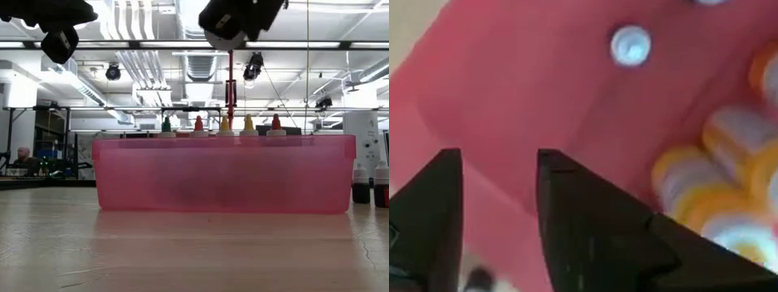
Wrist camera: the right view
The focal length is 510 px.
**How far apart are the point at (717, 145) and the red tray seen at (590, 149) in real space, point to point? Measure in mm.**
Estimated: 68 millimetres.

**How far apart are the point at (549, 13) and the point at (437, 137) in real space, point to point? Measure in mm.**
Estimated: 98 millimetres.

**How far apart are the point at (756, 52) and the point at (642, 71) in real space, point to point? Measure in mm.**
Estimated: 59 millimetres.

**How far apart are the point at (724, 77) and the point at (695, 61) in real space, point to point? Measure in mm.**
Estimated: 17 millimetres.

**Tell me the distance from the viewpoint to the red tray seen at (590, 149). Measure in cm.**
That's 30.4 centimetres.

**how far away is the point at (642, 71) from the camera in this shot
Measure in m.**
I'd say 0.293 metres.

